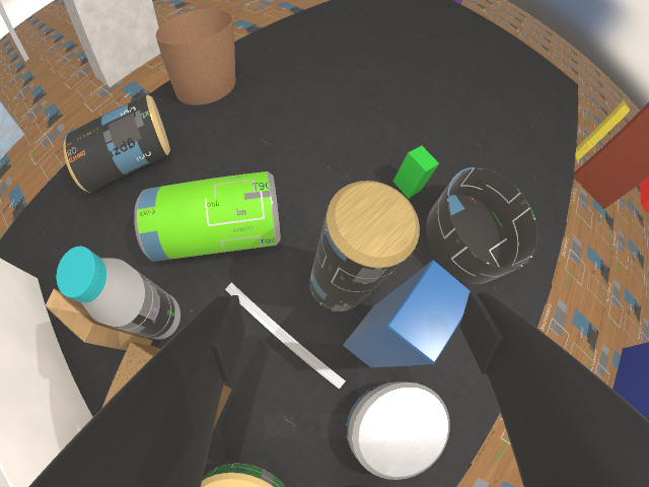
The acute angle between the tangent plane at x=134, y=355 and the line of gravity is 90 degrees.
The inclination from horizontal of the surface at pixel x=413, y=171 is 90 degrees.
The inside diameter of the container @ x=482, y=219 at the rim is 11.1 centimetres.
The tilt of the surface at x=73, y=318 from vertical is 90 degrees.
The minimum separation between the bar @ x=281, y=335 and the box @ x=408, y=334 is 2.4 centimetres.
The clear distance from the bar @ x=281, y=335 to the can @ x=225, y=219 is 2.9 centimetres.
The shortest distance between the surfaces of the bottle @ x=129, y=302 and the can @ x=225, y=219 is 2.1 centimetres.
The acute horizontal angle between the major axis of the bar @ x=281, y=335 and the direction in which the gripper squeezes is 40 degrees.
